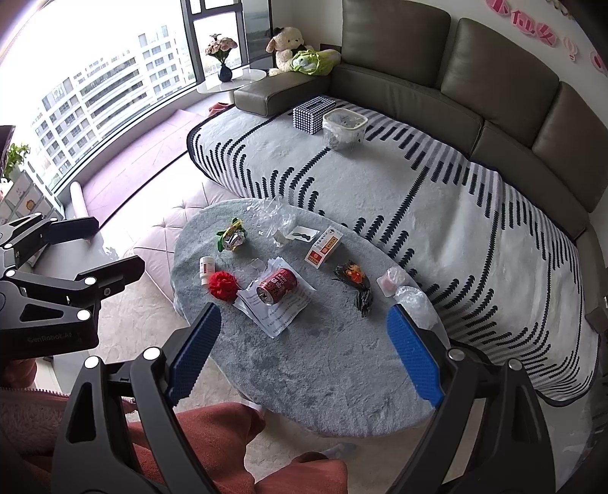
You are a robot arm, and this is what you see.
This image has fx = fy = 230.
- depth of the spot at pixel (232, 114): 109.3 cm
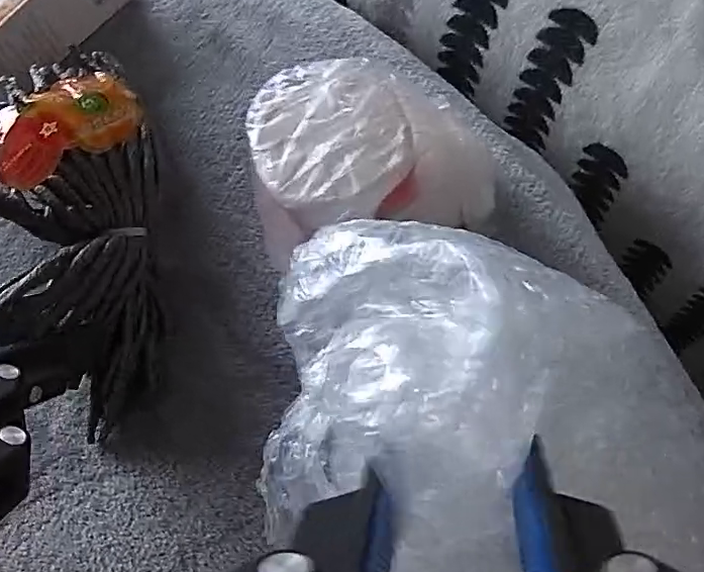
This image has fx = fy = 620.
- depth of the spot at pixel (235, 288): 23.1 cm
